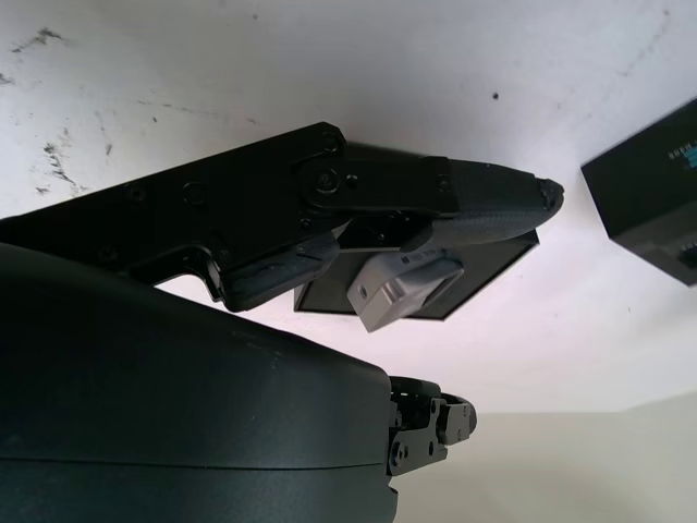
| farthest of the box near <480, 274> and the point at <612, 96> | the box near <480, 274> |
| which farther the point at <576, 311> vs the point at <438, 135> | the point at <576, 311> |
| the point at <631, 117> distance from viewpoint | 16.8 centimetres |
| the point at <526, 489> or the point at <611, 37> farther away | the point at <526, 489> |
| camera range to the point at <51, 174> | 17.8 centimetres |
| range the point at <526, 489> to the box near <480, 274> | 83.4 centimetres |
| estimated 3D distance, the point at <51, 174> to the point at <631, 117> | 23.8 centimetres |
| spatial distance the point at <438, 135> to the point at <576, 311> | 26.4 centimetres |
